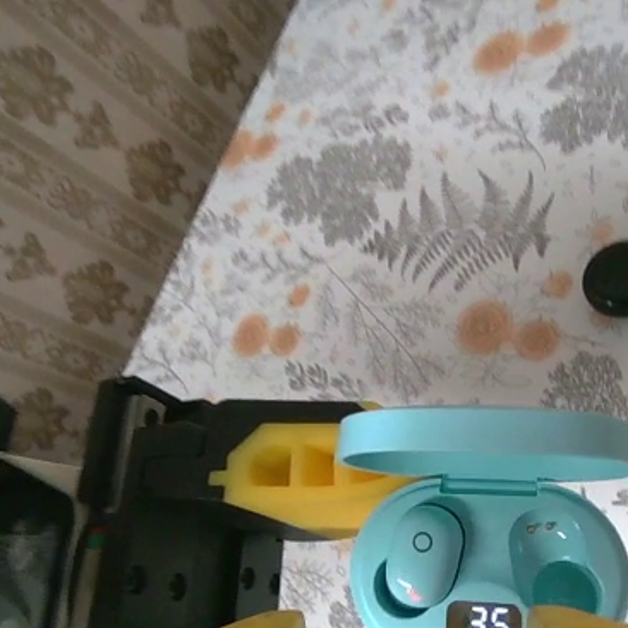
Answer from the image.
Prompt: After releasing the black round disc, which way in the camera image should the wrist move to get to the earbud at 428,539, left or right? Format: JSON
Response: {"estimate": "left"}

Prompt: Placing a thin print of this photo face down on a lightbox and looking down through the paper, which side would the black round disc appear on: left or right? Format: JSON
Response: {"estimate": "left"}

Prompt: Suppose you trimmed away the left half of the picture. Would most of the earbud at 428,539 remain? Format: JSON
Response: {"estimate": "yes"}

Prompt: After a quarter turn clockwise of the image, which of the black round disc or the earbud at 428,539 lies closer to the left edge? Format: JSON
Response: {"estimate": "the earbud"}

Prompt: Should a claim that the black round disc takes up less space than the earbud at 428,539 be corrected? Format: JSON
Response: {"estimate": "yes"}

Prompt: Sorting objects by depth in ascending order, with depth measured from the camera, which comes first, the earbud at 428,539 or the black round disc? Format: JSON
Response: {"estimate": "the earbud"}

